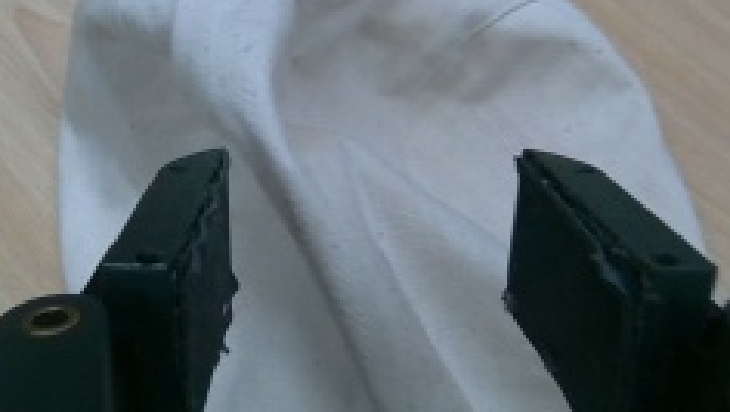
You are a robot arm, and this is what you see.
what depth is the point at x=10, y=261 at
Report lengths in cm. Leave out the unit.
21.1
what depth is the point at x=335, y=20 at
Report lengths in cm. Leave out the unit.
20.5
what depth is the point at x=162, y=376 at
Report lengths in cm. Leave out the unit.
7.4
